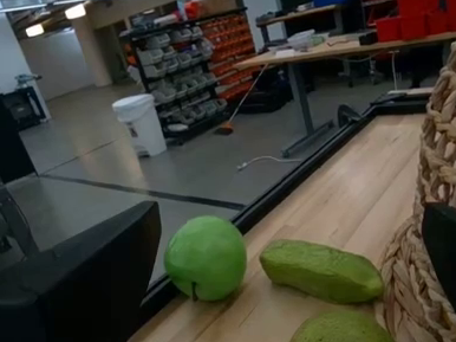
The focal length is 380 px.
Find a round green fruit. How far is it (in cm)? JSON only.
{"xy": [206, 253], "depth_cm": 35.7}
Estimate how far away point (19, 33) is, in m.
5.289
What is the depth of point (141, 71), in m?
3.997
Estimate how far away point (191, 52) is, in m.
4.366
